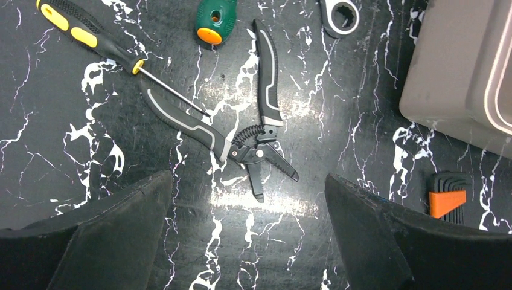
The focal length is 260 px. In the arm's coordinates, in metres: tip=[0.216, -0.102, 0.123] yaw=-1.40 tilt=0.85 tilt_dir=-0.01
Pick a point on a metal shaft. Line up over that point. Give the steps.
Metal shaft: at (169, 89)
Where the gripper would land: (226, 161)
Error right in the picture: about -0.051 m
Error up in the picture: about 0.067 m
Picture right, in the arm's axes = (cos(yaw), sin(yaw)) = (cos(-1.40), sin(-1.40)) = (0.170, -0.985)
Picture up, in the arm's axes = (-sin(yaw), cos(yaw)) = (0.985, 0.170)
Move = error right * picture right + error up * picture up = -0.051 * (0.170, -0.985) + 0.067 * (0.985, 0.170) = (0.057, 0.062) m
Target = tip + move = (0.216, -0.102) + (0.057, 0.062) = (0.273, -0.040) m
Distance to move = sqrt(0.057^2 + 0.062^2) = 0.084 m
Lined up already (within 0.02 m)? 0.084 >= 0.02, so no
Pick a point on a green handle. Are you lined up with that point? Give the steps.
Green handle: at (215, 16)
Where the gripper would land: (226, 161)
Error right in the picture: about -0.012 m
Error up in the picture: about 0.125 m
Picture right, in the arm's axes = (cos(yaw), sin(yaw)) = (cos(-1.40), sin(-1.40)) = (0.170, -0.985)
Picture up, in the arm's axes = (-sin(yaw), cos(yaw)) = (0.985, 0.170)
Move = error right * picture right + error up * picture up = -0.012 * (0.170, -0.985) + 0.125 * (0.985, 0.170) = (0.121, 0.033) m
Target = tip + move = (0.216, -0.102) + (0.121, 0.033) = (0.337, -0.069) m
Distance to move = sqrt(0.121^2 + 0.033^2) = 0.125 m
Lined up (within 0.02 m)? 0.125 >= 0.02, so no
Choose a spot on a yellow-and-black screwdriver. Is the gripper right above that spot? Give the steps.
Yellow-and-black screwdriver: at (68, 16)
Where the gripper would land: (226, 161)
Error right in the picture: about -0.126 m
Error up in the picture: about 0.116 m
Picture right, in the arm's axes = (cos(yaw), sin(yaw)) = (cos(-1.40), sin(-1.40)) = (0.170, -0.985)
Picture up, in the arm's axes = (-sin(yaw), cos(yaw)) = (0.985, 0.170)
Move = error right * picture right + error up * picture up = -0.126 * (0.170, -0.985) + 0.116 * (0.985, 0.170) = (0.093, 0.144) m
Target = tip + move = (0.216, -0.102) + (0.093, 0.144) = (0.309, 0.042) m
Distance to move = sqrt(0.093^2 + 0.144^2) = 0.171 m
Lined up (within 0.02 m)? 0.171 >= 0.02, so no
